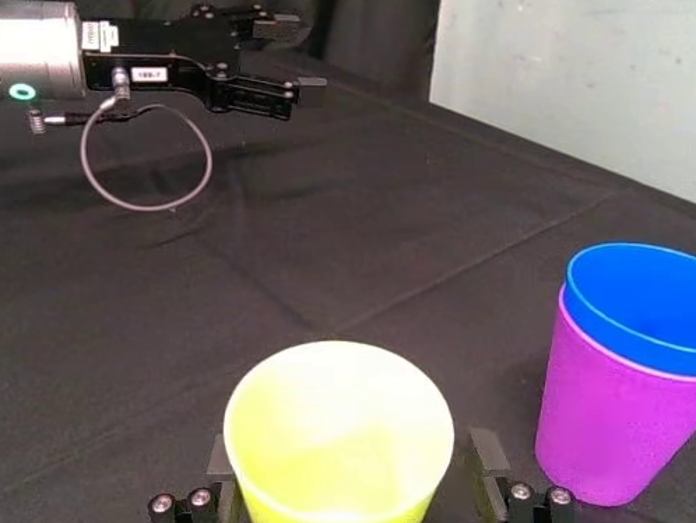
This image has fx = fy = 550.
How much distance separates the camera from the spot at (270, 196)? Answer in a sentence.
The spot at (270, 196) sits 443 mm from the camera.
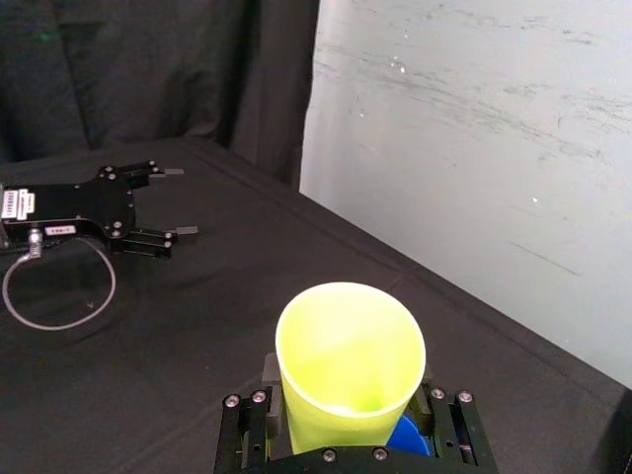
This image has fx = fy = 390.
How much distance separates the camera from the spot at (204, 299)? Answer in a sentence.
The spot at (204, 299) sits 430 mm from the camera.
